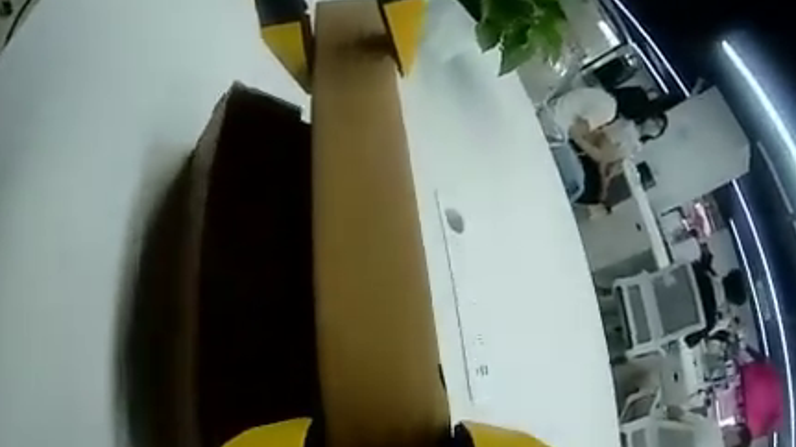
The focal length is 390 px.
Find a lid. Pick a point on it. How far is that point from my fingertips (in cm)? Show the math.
Where the fingertips would meet: at (398, 412), depth ~ 12.8 cm
Lid: at (372, 281), depth ~ 13.7 cm
Forward = object depth - fingertip depth = 13.7 - 12.8 = 0.9 cm
Right of the fingertips ~ -0.9 cm
Down from the fingertips ~ -4.6 cm
Straight-line distance = sqrt(forward**2 + right**2 + down**2) = sqrt(0.9**2 + (-0.9)**2 + (-4.6)**2) = 4.8 cm
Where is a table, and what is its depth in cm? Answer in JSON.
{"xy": [32, 281], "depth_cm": 20.4}
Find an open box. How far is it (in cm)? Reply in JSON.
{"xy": [239, 302], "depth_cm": 21.6}
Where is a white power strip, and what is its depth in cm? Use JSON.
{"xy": [466, 292], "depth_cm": 52.1}
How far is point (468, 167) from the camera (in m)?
0.663
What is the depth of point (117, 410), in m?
0.216
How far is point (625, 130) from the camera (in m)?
2.006
